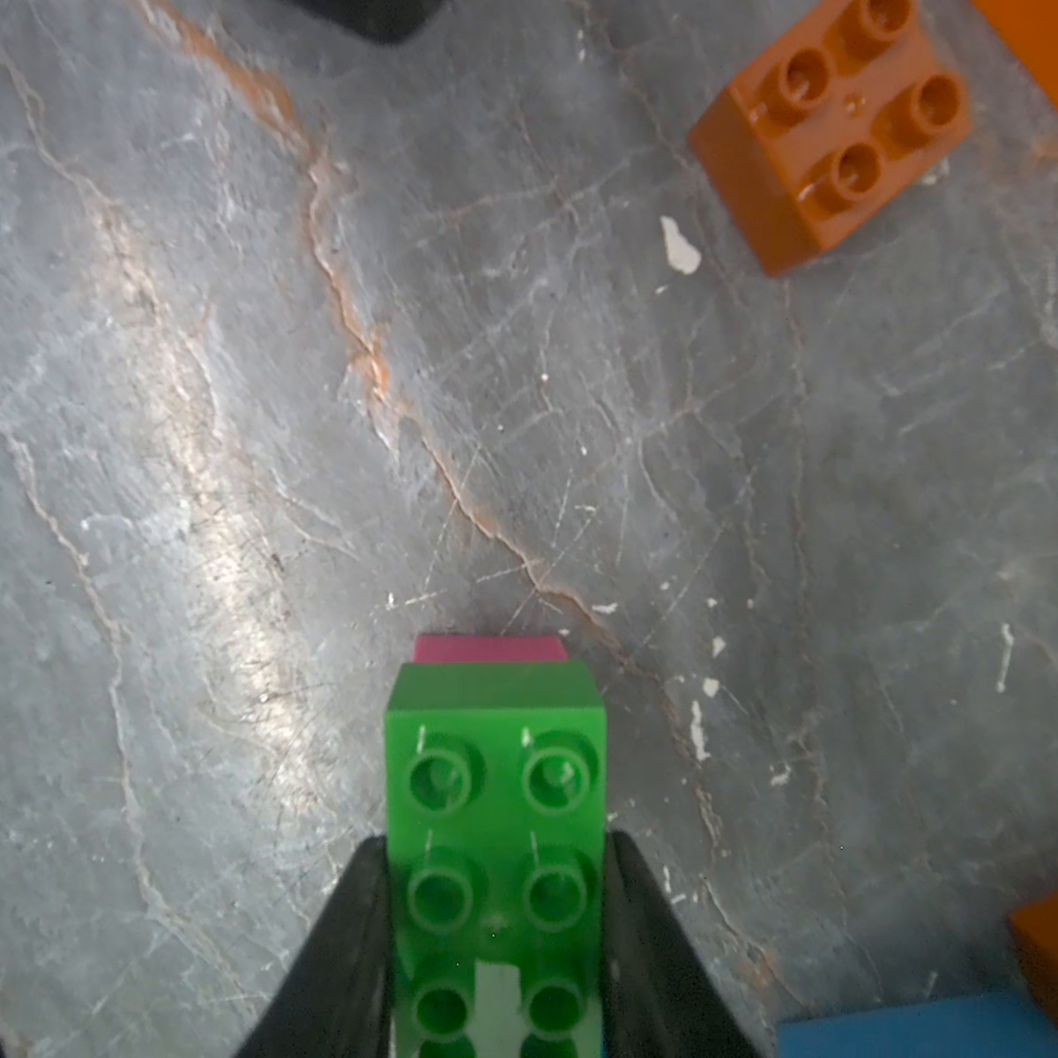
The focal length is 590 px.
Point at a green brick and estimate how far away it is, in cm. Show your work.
Pixel: (494, 733)
Edges: (388, 859), (601, 859)
Span in the image = 601 - 388 = 213 px
Real span: about 3.0 cm
Distance from the camera = focal length * real span / span in the image = 590 * 3.0 / 213 = 8.3 cm
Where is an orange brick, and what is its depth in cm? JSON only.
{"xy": [840, 115], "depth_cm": 10.0}
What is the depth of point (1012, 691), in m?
0.139
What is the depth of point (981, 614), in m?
0.136
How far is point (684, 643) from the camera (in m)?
0.132
